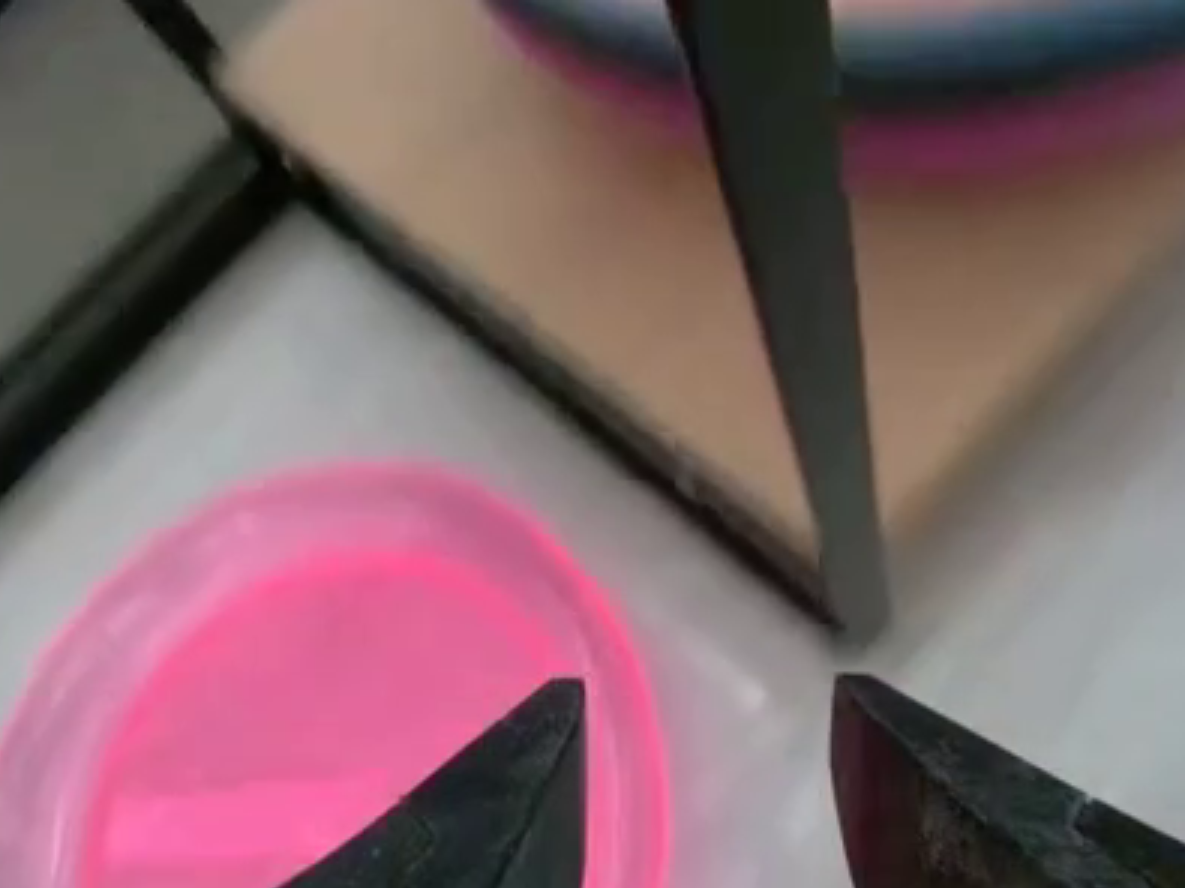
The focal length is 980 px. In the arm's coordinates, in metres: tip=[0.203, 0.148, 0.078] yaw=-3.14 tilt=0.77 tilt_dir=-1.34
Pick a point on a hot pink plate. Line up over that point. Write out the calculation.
Hot pink plate: at (280, 748)
Spot straight below the gripper: (790, 819)
Offset right in the picture ~ -0.115 m
Offset up in the picture ~ 0.019 m
Picture right, in the arm's axes = (cos(yaw), sin(yaw)) = (cos(-3.14), sin(-3.14)) = (-1.000, -0.002)
Picture up, in the arm's axes = (-sin(yaw), cos(yaw)) = (0.002, -1.000)
Move = offset right * picture right + offset up * picture up = -0.115 * (-1.000, -0.002) + 0.019 * (0.002, -1.000) = (0.115, -0.019) m
Target = tip + move = (0.203, 0.148) + (0.115, -0.019) = (0.318, 0.129) m
Length of the move = sqrt(0.115**2 + (-0.019)**2) = 0.117 m
Lined up to begin with (within 0.02 m)? 0.117 >= 0.02, so no
